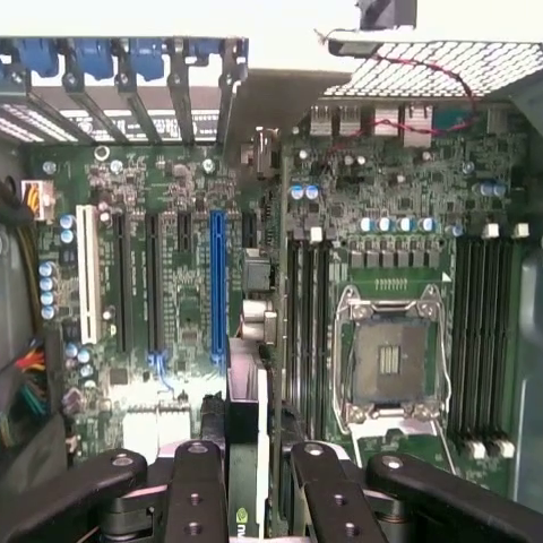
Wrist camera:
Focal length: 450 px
If the camera were focused on the empty processor socket, would switching to the gpu mean focusing nearer?
Answer:
yes
If you stood in front of the camera, facing it, which way, left or right, would you turn your head to look straight at the empty processor socket?
Answer:
left
Which direction, right or left, would a camera pan that heads toward the empty processor socket?
Answer:
right
A robot ignoring depth compares the image sizes of the empty processor socket and the gpu. Would it underestimate or overestimate the true size of the gpu relative to the empty processor socket?
Answer:
overestimate
